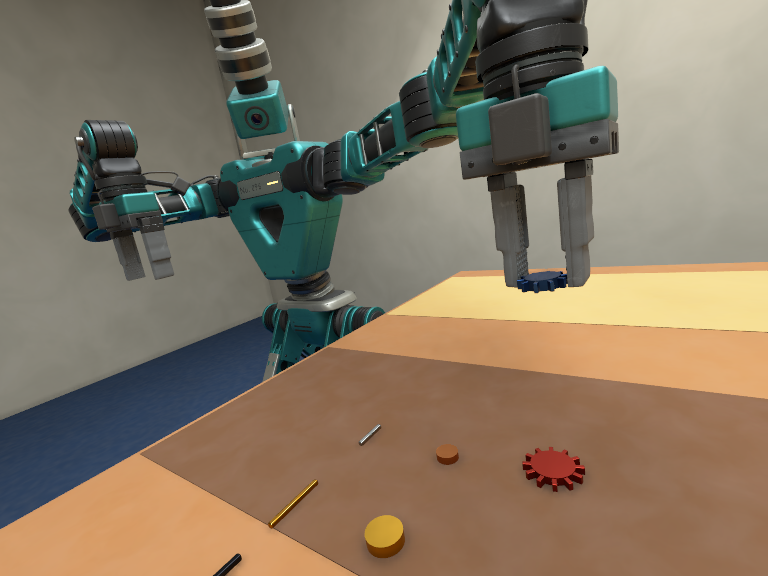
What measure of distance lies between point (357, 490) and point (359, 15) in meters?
3.314

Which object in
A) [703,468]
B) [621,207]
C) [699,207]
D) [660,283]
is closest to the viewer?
[703,468]

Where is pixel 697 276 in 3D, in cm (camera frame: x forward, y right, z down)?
(75.3, 59.3, -2.2)

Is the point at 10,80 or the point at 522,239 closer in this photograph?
the point at 522,239

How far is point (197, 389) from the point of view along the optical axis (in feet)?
8.417

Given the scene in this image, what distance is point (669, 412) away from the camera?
375 mm

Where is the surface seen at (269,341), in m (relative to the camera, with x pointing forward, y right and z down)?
(3.313, -0.953, 0.445)

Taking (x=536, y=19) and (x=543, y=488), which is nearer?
(x=536, y=19)

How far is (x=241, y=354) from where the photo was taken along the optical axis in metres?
3.104

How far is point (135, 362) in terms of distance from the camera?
3255mm

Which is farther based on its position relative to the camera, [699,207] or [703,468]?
[699,207]

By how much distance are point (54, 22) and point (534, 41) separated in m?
3.971

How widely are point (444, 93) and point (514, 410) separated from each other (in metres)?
0.345

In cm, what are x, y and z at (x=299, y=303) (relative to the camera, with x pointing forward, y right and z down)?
(99.8, -21.2, 3.9)

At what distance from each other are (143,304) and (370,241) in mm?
1958

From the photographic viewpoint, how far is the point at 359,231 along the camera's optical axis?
3.407m

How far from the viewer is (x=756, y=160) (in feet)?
6.236

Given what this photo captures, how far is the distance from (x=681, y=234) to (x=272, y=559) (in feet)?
8.368

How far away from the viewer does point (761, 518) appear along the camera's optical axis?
0.256 m

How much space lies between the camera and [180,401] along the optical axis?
2.426 meters

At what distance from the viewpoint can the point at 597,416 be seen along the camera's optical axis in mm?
387

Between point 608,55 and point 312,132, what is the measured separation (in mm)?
2224

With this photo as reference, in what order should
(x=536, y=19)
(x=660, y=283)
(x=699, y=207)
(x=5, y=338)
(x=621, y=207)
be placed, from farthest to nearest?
(x=5, y=338)
(x=621, y=207)
(x=699, y=207)
(x=660, y=283)
(x=536, y=19)
